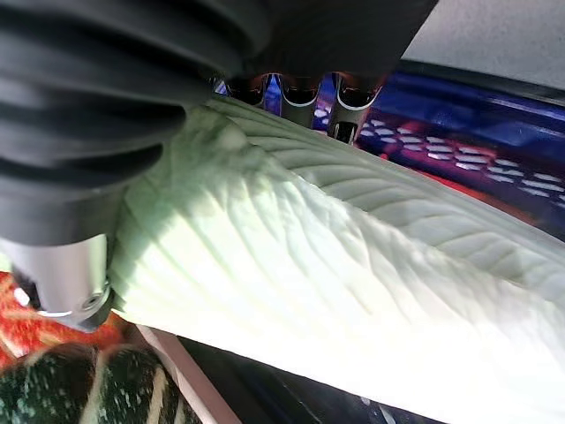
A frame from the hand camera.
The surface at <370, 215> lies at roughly nine centimetres from the camera.
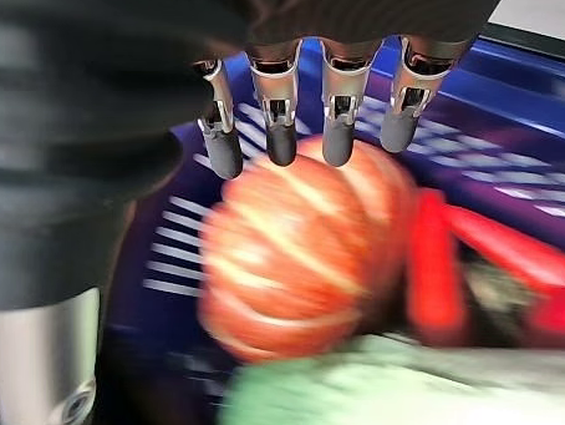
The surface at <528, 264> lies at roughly twenty-nine centimetres from the camera.
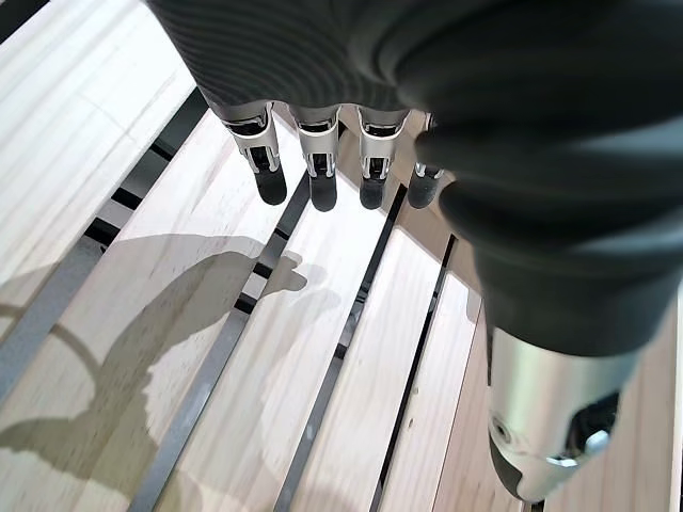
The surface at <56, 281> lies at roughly sixteen centimetres from the camera.
